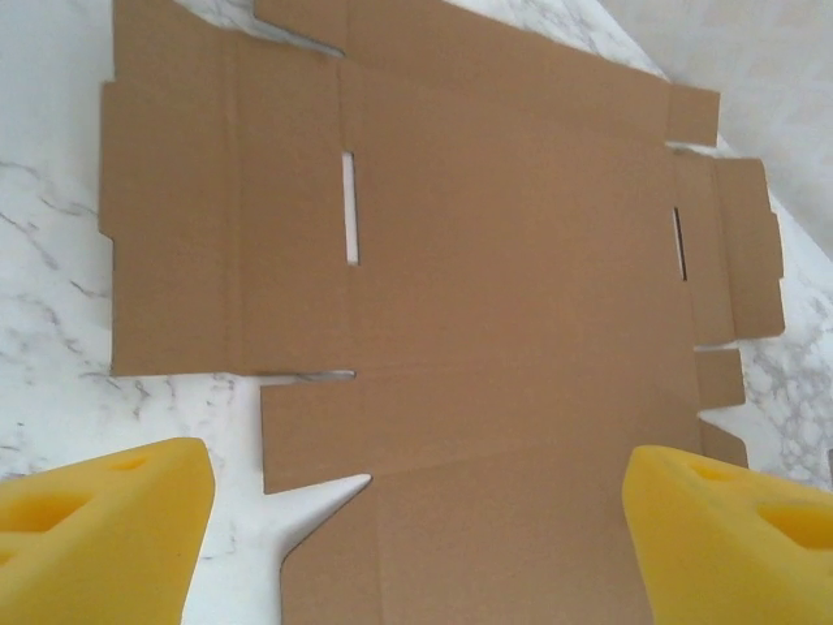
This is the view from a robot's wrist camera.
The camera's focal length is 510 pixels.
How far in front of the end effector tip, along its axis, is the brown cardboard at [430, 42]?
~26.3 centimetres
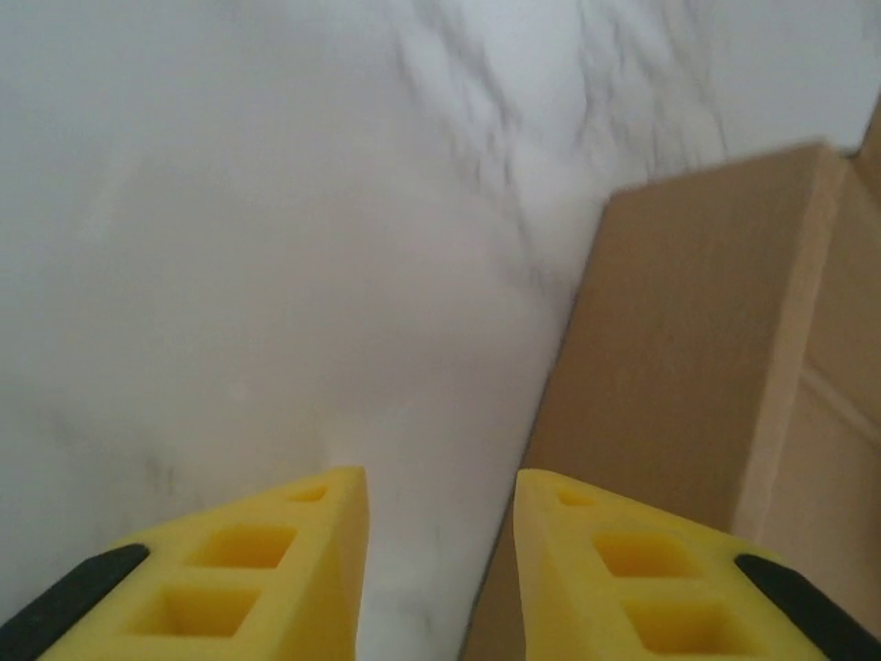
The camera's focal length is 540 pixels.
How far in front of the end effector tip, along its axis, is the plain brown cardboard paper box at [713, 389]?
~1.1 centimetres
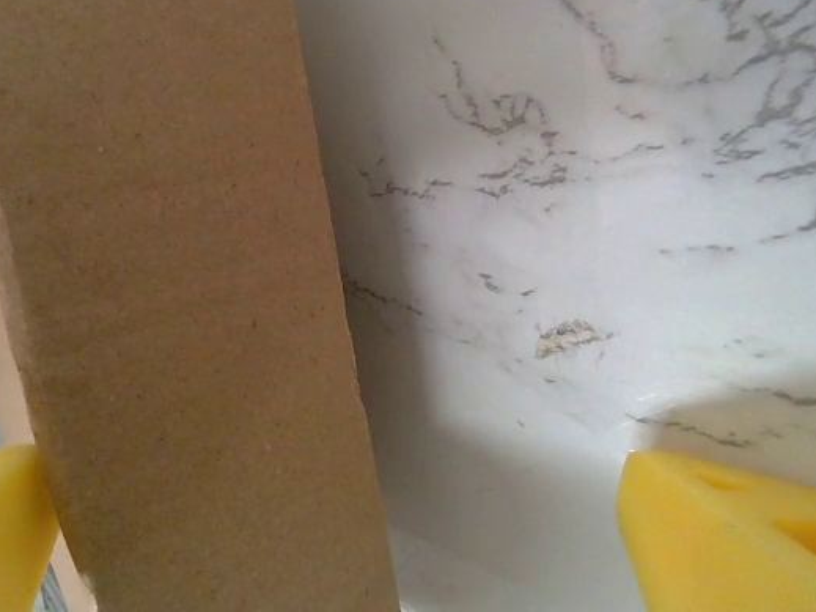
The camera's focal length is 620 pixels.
How far in front of the end effector tip, along its axis, is the cardboard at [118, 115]?
~1.0 centimetres
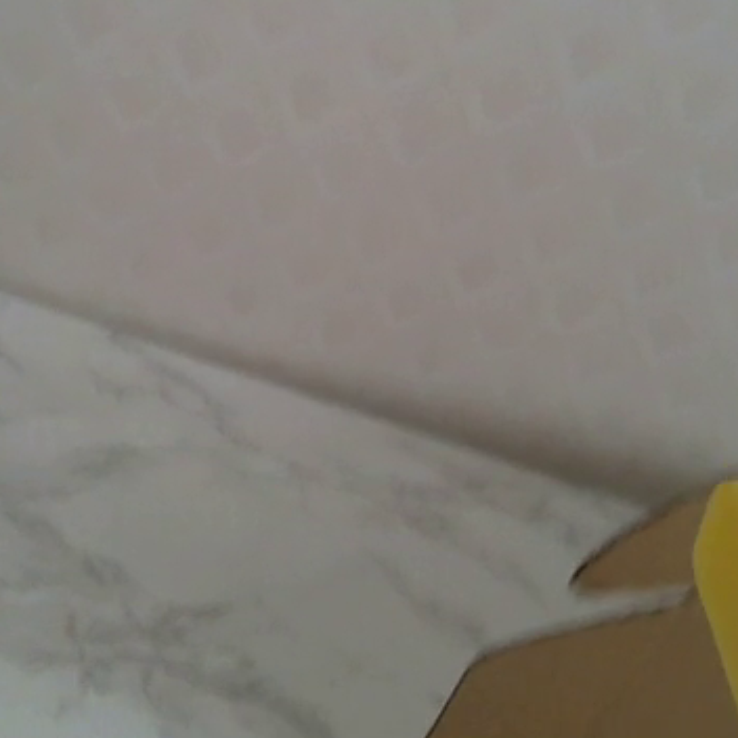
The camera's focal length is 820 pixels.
How far in front of the end effector tip, along its axis, is the plain brown cardboard paper box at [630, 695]?
~5.7 centimetres
